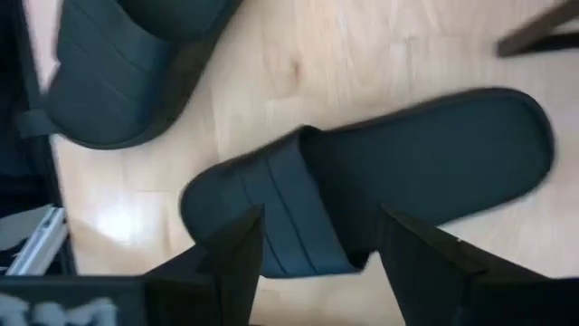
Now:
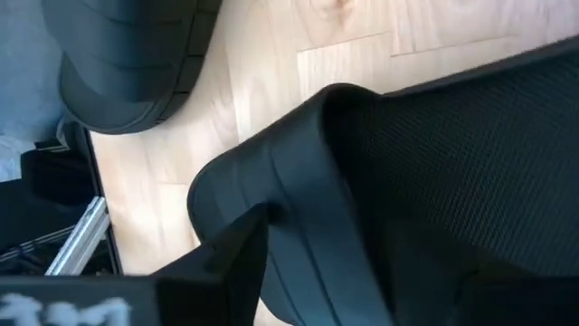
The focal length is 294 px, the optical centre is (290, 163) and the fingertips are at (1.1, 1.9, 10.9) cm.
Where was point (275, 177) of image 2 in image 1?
[273, 184]
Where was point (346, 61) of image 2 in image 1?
[299, 107]
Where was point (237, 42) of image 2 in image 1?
[221, 87]
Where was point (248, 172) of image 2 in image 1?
[249, 178]
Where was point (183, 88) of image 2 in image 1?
[173, 116]
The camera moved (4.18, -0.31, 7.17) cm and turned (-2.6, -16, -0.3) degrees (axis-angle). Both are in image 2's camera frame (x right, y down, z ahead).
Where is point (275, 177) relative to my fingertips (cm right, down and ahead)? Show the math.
In image 1: (273, 184)
Lens distortion: small
Without the rotation = (273, 184) rotated by (2.6, 16, 0.3) degrees = (356, 171)
Shift in x = 356 - 275 = 81 px
Pixels from centre = 356 - 290 = 66 px
Depth = (focal length · move right - pixels from centre · move ahead) / shift = (294 · 4.18 - 66 · 7.17) / 81 = (1228.92 - 473.22) / 81 = 755.7 / 81 = 9.3 cm
Right of the camera = (x - centre x) · depth / focal length = (275 - 290) · 9.3 / 294 = -0.5 cm
Down from the camera = (y - centre y) · depth / focal length = (177 - 163) · 9.3 / 294 = 0.4 cm
Offset = (right, down, depth) - fingertips = (-0.5, 0.4, 9.3) - (1.1, 1.9, 10.9) = (-1.6, -1.5, -1.6) cm
Is that point where the fingertips would close? no
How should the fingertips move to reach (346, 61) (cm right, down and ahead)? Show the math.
In image 1: (299, 107)
Lens distortion: small
Without the rotation = (299, 107) rotated by (2.6, 16, 0.3) degrees = (385, 90)
Shift in x = 385 - 346 = 39 px
Pixels from centre = 385 - 290 = 95 px
Depth = (focal length · move right - pixels from centre · move ahead) / shift = (294 · 4.18 - 95 · 7.17) / 39 = (1228.92 - 681.15) / 39 = 547.77 / 39 = 14.0 cm
Right of the camera = (x - centre x) · depth / focal length = (346 - 290) · 14.0 / 294 = 2.7 cm
Down from the camera = (y - centre y) · depth / focal length = (61 - 163) · 14.0 / 294 = -4.9 cm
Offset = (right, down, depth) - fingertips = (2.7, -4.9, 14.0) - (1.1, 1.9, 10.9) = (1.6, -6.8, 3.1) cm
Is that point where the fingertips would close? no
